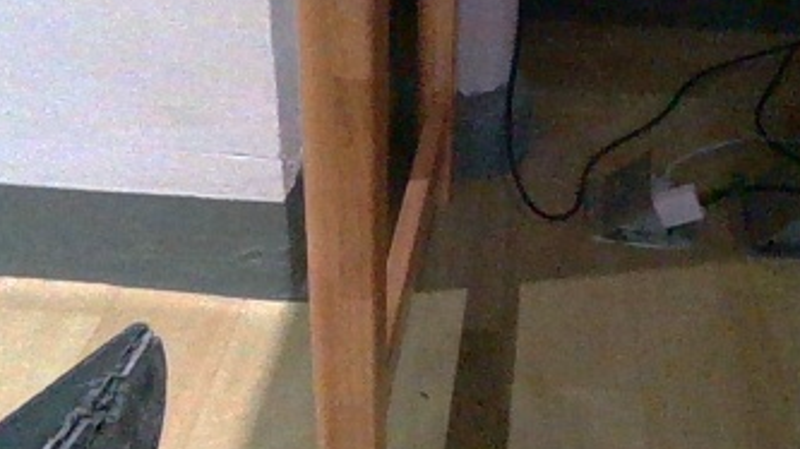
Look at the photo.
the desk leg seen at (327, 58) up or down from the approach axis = down
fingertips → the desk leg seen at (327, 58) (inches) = 14.3
